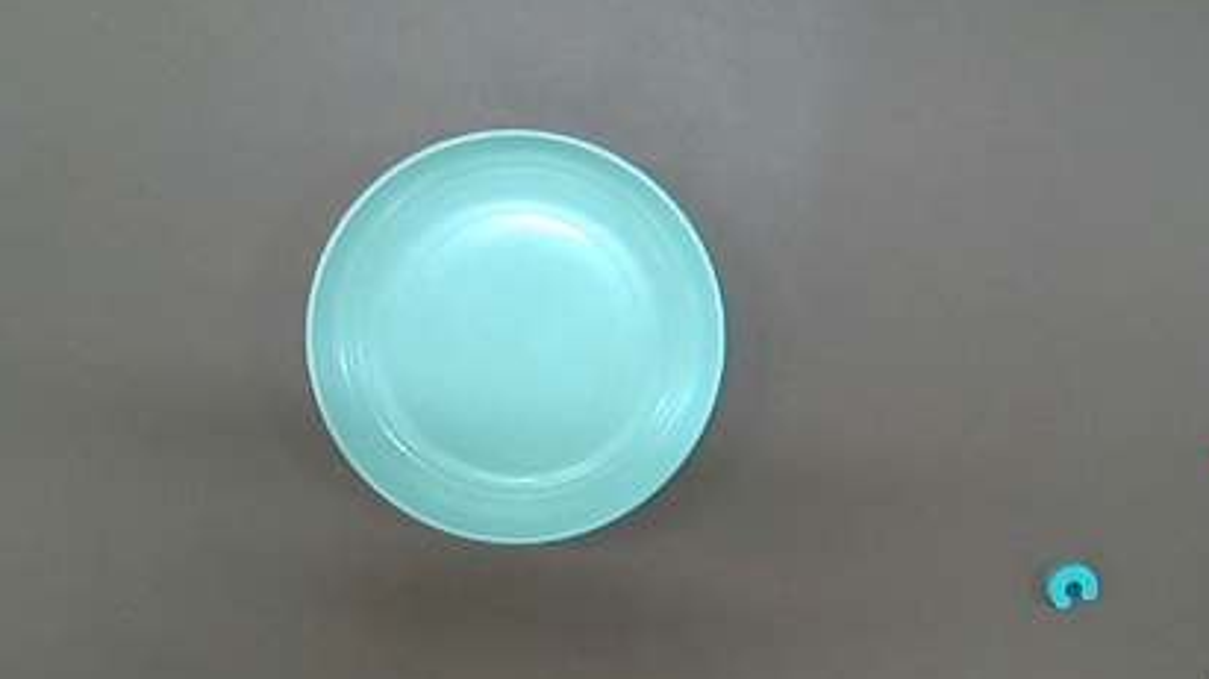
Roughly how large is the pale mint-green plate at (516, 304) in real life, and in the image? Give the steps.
Physical size ≈ 19.7 cm
Edges: (307, 336), (722, 336)
Apparent size = 722 - 307 = 415 px
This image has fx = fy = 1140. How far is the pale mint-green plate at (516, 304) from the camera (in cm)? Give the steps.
Distance = focal length * physical size / apparent size = 1140 * 19.7 / 415 = 54.1 cm
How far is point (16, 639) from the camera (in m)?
0.58
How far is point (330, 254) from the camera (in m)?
0.53
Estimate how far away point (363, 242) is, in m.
0.54
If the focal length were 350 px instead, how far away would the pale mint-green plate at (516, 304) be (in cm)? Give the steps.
Distance = focal length * physical size / apparent size = 350 * 19.7 / 415 = 16.6 cm
